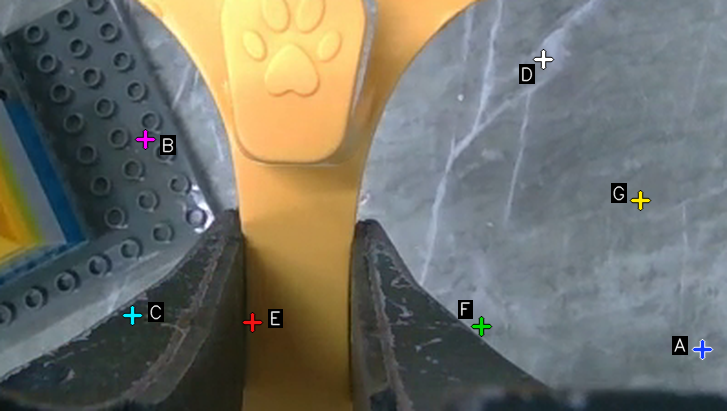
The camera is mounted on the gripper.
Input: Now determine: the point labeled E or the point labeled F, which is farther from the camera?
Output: The point labeled F
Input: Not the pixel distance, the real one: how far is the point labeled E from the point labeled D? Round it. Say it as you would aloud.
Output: Twenty-five centimetres
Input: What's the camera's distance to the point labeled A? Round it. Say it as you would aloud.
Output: Thirty-four centimetres
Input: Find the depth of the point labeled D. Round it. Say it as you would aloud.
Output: Thirty-five centimetres
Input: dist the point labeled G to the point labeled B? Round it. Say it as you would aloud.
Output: Twenty-two centimetres
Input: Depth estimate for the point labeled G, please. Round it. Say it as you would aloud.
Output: Thirty-four centimetres
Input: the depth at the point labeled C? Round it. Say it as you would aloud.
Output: Ten centimetres
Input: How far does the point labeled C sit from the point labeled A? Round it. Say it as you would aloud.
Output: Thirty centimetres
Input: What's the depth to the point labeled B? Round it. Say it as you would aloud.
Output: Thirty-five centimetres
